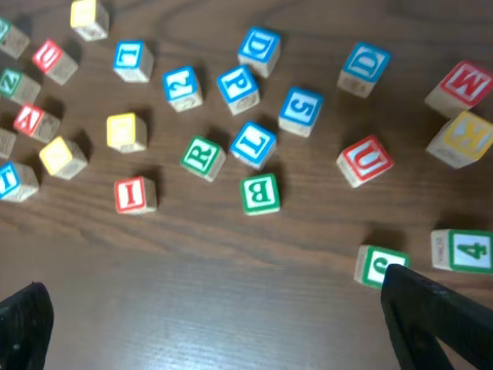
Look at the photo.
Prompt: Would a right-to-left scan of this photo reach the yellow block at pixel <470, 137> before the yellow-topped cube at pixel <125, 126>?
Response: yes

Prompt: To narrow the gap between the yellow-topped cube at pixel <125, 126> and the yellow block at pixel <470, 137> by nudging only the yellow block at pixel <470, 137>, which side of the yellow block at pixel <470, 137> do you touch, right or left, in the camera's view?
Response: right

